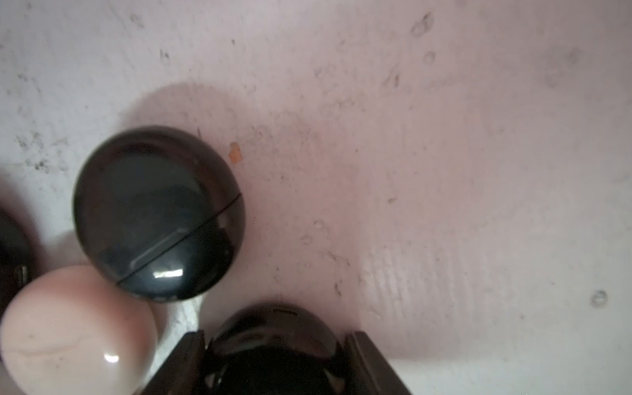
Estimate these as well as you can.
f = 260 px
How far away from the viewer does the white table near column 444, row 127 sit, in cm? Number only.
8.3
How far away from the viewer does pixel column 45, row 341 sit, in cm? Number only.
7.5
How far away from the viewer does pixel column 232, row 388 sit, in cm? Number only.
7.2
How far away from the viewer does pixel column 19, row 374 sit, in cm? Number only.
7.5
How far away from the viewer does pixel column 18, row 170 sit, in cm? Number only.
7.5
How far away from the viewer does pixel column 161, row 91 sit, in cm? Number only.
7.4
